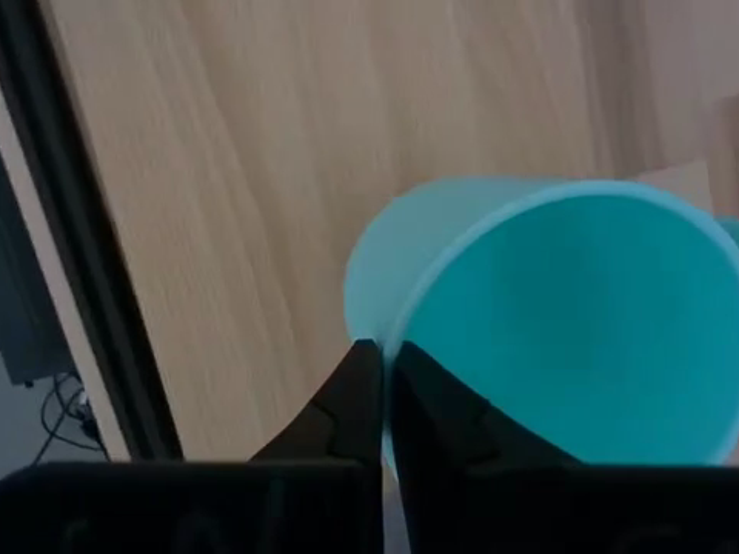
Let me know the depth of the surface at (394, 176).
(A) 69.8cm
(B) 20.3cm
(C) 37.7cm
B
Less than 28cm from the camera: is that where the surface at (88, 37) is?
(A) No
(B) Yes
B
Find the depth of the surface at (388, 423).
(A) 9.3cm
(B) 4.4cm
A
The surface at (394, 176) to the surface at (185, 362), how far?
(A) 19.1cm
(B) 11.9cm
B
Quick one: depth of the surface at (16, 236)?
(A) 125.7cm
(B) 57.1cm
B
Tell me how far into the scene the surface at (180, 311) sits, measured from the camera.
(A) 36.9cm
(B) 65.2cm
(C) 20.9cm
C
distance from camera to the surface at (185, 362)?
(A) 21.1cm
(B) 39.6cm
A
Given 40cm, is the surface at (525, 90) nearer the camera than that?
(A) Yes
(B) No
A
